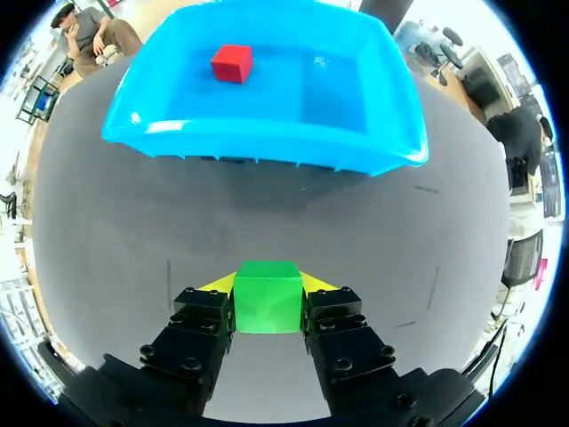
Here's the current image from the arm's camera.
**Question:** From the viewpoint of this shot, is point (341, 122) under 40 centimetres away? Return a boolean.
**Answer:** True

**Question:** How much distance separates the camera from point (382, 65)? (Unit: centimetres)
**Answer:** Approximately 11.2 centimetres.

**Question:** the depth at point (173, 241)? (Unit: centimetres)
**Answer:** Approximately 15.4 centimetres.

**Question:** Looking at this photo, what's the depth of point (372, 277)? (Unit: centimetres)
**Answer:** Approximately 15.5 centimetres.

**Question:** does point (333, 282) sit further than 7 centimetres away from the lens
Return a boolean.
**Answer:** True

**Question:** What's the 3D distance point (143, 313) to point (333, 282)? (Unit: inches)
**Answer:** Approximately 8.1 inches.

